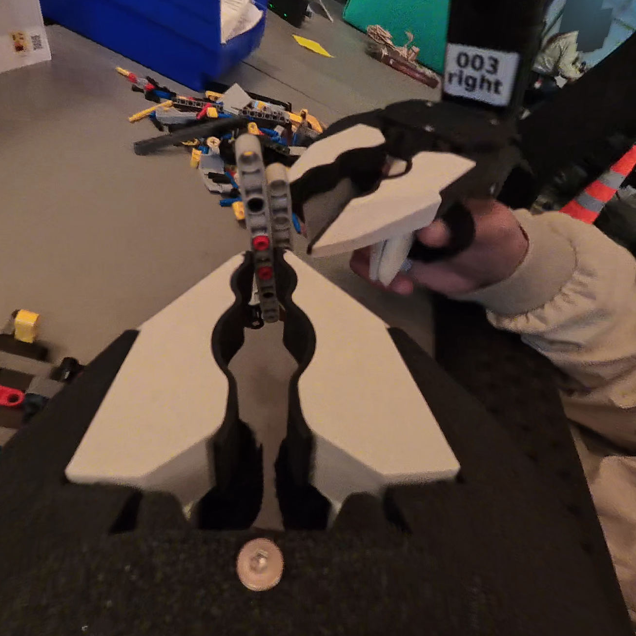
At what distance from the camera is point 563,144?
3.612 feet

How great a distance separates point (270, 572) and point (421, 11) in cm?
143.6

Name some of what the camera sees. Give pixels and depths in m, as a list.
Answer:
- grey table (3, 187): 0.229 m
- grey beam assembly (263, 213): 0.123 m

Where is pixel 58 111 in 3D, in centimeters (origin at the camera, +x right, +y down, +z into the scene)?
(-22.8, -18.1, 30.3)

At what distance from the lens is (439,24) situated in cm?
112.3

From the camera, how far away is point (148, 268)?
24.5 cm

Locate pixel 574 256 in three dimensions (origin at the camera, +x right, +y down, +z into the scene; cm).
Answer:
(18.4, -4.7, 31.5)

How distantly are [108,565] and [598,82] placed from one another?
1.532m

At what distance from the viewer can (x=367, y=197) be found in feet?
0.550

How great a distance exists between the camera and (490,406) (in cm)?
28.0

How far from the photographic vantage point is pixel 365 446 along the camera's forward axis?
7.2cm

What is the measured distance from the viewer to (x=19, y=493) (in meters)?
0.057

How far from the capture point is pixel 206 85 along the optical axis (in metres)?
0.448

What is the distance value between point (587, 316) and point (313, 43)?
0.817 m
